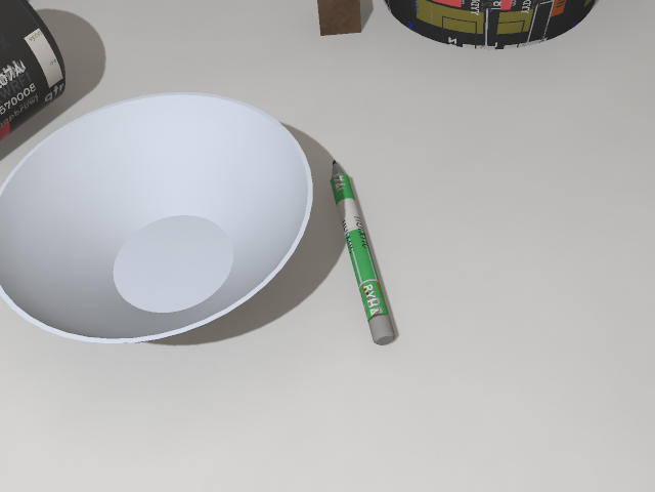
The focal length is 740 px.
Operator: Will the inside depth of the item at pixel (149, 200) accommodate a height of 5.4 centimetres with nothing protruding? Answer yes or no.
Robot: No.
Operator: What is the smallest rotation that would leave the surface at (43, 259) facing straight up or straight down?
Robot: Approximately 47°.
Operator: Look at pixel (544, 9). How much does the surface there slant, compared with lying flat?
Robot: Approximately 86°.
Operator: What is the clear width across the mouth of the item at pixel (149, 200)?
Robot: Approximately 10.8 centimetres.
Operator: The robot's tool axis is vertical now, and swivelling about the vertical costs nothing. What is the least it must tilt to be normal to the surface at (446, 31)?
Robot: Approximately 85°.
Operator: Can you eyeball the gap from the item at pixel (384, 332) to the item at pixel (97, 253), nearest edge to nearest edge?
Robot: Approximately 2.7 centimetres.
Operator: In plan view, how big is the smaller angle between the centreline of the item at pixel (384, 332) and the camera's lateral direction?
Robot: Approximately 79°.
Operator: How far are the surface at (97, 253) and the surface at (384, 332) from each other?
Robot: Approximately 11.2 centimetres.
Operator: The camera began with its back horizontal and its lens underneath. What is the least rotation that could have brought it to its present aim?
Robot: Approximately 38°.
